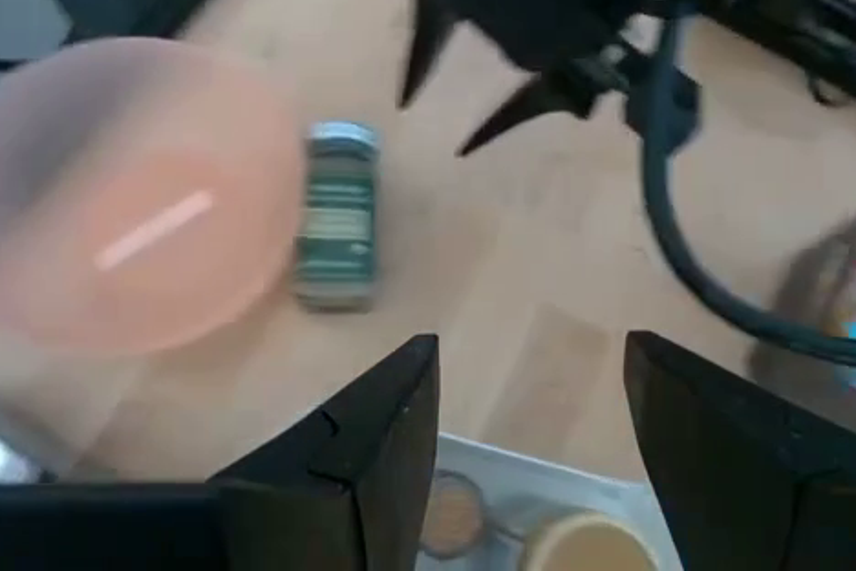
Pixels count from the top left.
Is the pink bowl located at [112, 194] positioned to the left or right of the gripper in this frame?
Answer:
Left
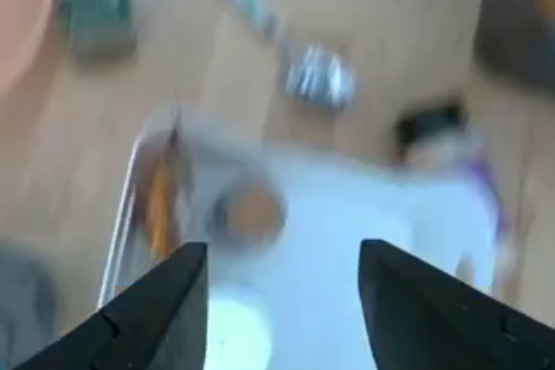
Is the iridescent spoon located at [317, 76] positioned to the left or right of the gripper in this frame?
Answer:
Right
